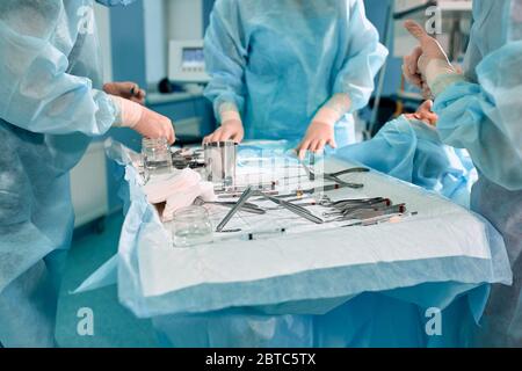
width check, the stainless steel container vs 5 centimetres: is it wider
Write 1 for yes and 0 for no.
1
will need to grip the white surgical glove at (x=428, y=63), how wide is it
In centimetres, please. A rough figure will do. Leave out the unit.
11
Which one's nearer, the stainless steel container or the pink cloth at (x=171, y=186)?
pink cloth
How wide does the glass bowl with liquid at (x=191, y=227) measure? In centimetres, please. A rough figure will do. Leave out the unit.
8
